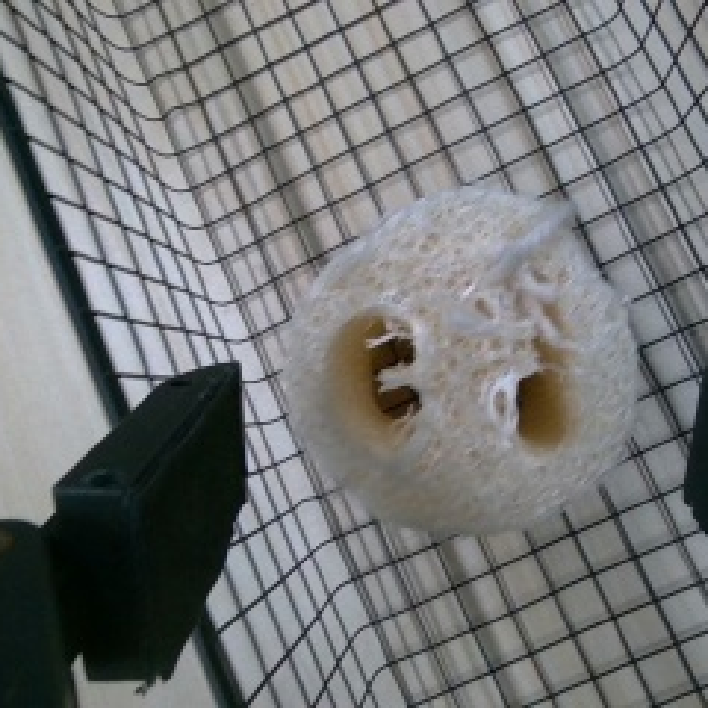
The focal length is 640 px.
Prompt: For a 0.1 m opening, is the loofah sponge narrow enough?
Response: Yes.

Prompt: How far is the loofah sponge from me, looking through this camera? (Unit: m)
Response: 0.110 m.

